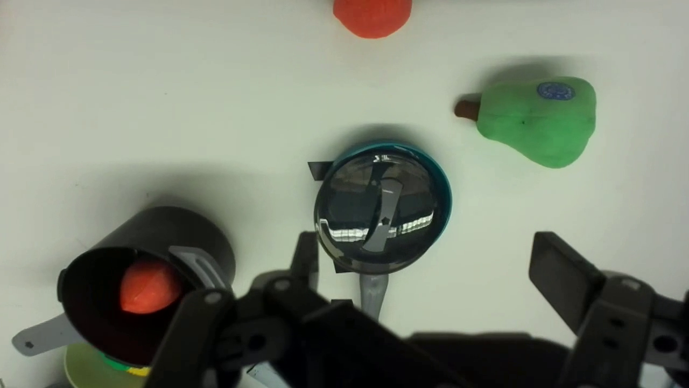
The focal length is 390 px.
how wide would u say the green pear is
(Unit: centimetres)
5.7 centimeters
Give the depth of the green pear relative to the camera. (Unit: centimetres)
28.5 centimeters
What is the distance between the blue oval label at x=556, y=90 and the grip bar at x=383, y=217, measured point to point? (Unit: centimetres)
16.0 centimeters
